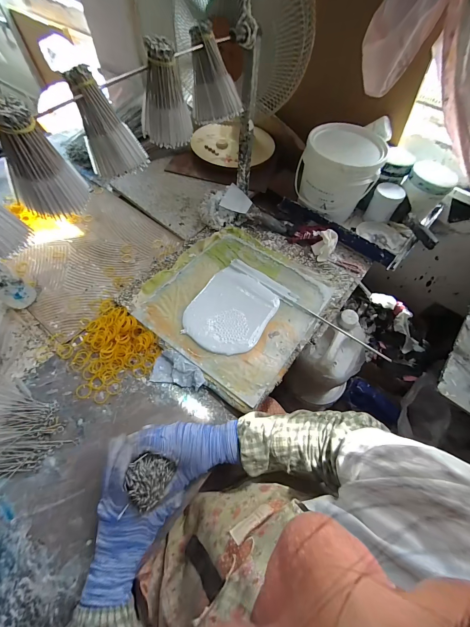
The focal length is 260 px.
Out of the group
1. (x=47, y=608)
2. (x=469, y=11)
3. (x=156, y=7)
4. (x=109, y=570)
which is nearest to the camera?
(x=109, y=570)

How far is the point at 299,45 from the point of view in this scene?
0.64 metres

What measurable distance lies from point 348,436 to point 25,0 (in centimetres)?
285.2

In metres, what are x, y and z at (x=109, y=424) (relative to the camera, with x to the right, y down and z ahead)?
(-0.243, 0.214, 0.506)

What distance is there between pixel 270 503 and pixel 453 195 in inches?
39.68

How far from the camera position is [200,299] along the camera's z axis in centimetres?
62.3

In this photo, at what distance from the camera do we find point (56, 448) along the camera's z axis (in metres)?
0.48

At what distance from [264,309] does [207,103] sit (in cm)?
41.8

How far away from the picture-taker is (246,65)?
1.782 feet

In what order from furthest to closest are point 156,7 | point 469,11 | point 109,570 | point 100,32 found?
point 100,32
point 156,7
point 469,11
point 109,570

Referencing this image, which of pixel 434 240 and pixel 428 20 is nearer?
pixel 428 20

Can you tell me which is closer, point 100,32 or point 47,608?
point 47,608

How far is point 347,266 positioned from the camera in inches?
28.35

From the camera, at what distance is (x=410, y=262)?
41.71 inches

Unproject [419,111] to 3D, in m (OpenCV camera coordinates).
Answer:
(0.586, -0.641, 0.833)

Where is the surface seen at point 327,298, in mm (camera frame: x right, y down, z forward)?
(224, -35, 635)

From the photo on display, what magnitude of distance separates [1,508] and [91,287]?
0.46 meters

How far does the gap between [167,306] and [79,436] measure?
1.017 feet

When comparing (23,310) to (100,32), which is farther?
(100,32)

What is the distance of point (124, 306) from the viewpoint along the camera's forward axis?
626 mm

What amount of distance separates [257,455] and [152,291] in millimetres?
439

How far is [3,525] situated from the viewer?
16.68 inches

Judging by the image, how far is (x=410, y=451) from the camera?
25.3cm
